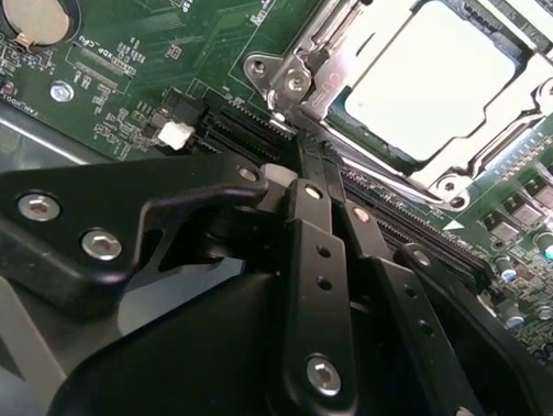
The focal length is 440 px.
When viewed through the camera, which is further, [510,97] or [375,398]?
[510,97]

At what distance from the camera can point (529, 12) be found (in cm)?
12.8

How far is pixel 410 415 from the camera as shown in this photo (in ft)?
0.232

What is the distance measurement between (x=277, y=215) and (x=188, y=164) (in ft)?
0.084

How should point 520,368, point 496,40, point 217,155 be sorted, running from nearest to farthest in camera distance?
point 520,368, point 217,155, point 496,40

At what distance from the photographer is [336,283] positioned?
8.5cm

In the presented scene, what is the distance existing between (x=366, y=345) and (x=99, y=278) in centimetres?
5.0

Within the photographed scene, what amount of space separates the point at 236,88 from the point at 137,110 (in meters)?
0.037

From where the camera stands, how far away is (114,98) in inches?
5.97

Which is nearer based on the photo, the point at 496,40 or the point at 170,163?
the point at 170,163

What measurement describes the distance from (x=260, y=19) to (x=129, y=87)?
0.168ft

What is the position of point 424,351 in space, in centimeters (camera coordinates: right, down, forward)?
(2.6, 2.5, 7.6)

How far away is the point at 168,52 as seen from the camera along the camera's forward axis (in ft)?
0.463

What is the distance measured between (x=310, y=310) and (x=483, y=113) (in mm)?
105

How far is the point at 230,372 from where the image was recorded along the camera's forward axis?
0.066 m

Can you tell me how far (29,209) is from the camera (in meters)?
0.070

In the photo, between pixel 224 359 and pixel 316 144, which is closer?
pixel 224 359

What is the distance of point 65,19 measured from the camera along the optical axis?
0.130m

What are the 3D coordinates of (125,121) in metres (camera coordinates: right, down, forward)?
(-0.055, -0.031, 0.157)

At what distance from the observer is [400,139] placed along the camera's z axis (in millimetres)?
148

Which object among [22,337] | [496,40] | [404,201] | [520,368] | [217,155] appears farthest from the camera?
[404,201]

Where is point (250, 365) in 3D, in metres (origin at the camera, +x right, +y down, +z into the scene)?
(-0.004, 0.024, 0.069)
